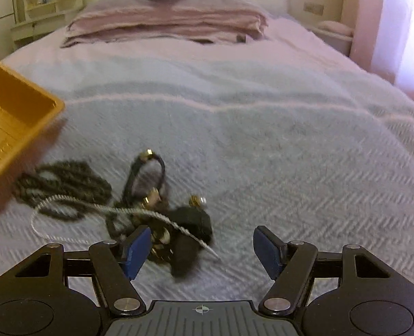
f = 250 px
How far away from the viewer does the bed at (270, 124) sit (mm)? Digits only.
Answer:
337
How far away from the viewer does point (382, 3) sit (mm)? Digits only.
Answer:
1037
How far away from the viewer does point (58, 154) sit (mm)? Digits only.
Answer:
300
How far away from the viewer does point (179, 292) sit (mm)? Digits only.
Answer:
175
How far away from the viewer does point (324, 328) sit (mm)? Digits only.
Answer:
45
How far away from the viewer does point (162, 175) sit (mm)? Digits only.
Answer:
254
